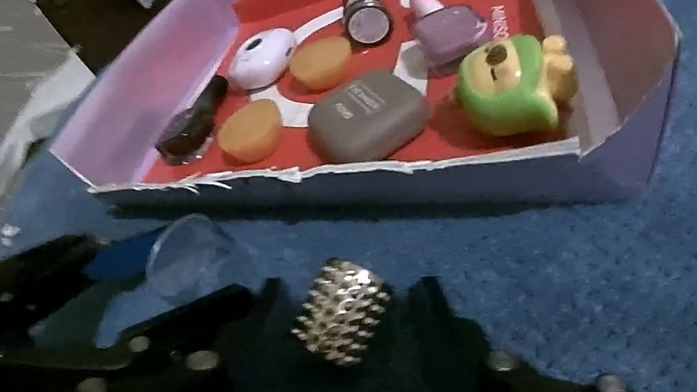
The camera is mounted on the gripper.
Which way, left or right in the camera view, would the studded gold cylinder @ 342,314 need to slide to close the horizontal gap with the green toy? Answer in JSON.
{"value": "right"}
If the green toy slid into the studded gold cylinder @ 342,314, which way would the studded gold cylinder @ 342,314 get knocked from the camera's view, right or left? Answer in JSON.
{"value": "left"}
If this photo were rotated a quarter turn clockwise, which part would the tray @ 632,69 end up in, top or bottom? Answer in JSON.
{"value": "bottom"}
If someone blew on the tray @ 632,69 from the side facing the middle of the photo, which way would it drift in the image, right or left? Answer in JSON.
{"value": "right"}
